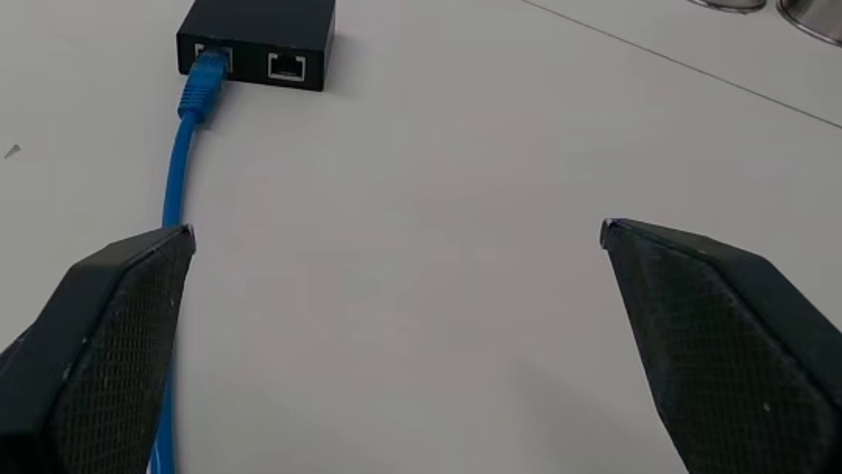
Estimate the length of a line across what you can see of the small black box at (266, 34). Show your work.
True size ≈ 5.5 cm
Opposite edges: (183, 24), (331, 43)
Apparent size = √((331 − 183)² + (43 − 24)²) = 149 px
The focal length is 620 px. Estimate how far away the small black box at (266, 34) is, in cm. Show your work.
Depth = focal length × true size / apparent size = 620 × 5.5 / 149 = 22.9 cm
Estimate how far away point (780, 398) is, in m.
0.06
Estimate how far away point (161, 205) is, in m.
0.19
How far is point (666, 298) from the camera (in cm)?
8.4
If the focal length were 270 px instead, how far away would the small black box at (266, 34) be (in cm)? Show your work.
Depth = focal length × true size / apparent size = 270 × 5.5 / 149 = 10.0 cm
